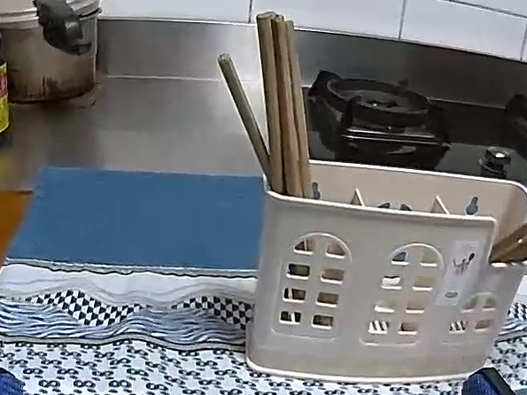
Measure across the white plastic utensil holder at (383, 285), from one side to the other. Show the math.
True span ≈ 15.4 cm
Edge pixels: (380, 379), (401, 169)
Span in pixels = √((401 - 380)² + (379 - 169)²) = 211 px
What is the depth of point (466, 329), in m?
0.367
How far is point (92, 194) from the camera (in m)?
0.574
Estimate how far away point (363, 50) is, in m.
1.092
